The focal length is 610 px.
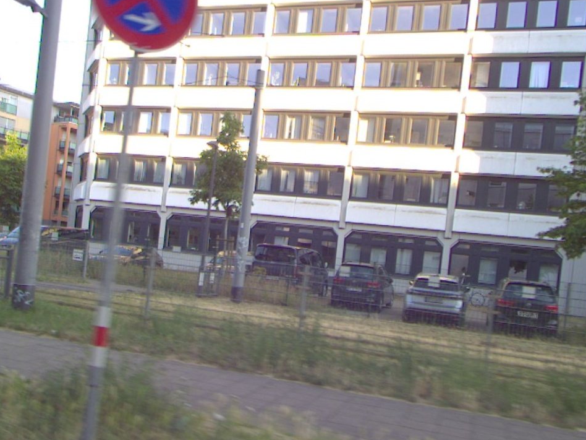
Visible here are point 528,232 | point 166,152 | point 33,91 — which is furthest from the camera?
point 166,152

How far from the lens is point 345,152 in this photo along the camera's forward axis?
36.6 m

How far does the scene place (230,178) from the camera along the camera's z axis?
21.3 meters

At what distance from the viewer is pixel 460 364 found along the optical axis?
7.35 m

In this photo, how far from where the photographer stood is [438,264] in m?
35.0

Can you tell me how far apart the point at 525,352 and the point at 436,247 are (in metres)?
21.7

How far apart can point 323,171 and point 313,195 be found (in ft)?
4.94

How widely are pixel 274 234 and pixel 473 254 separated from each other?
38.1 ft

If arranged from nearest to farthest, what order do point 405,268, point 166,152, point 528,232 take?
point 528,232
point 405,268
point 166,152

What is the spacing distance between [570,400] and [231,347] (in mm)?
4173

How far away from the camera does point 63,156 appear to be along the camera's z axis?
76.1 m

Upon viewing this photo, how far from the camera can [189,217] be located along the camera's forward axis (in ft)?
130

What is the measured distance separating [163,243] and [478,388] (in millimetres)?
34451

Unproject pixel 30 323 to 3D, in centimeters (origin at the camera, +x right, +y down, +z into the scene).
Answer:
(-381, 144, 854)

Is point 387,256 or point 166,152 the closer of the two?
point 387,256

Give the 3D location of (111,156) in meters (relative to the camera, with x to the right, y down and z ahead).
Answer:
(-12.51, -4.20, 41.63)

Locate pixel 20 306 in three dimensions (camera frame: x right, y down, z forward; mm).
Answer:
(-4199, 1277, 9053)

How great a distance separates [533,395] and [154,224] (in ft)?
116

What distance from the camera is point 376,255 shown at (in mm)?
36139

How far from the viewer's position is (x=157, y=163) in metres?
40.6

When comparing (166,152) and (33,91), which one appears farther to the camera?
(166,152)

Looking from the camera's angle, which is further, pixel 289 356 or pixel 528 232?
pixel 528 232

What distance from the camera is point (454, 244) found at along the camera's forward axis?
34.6 meters
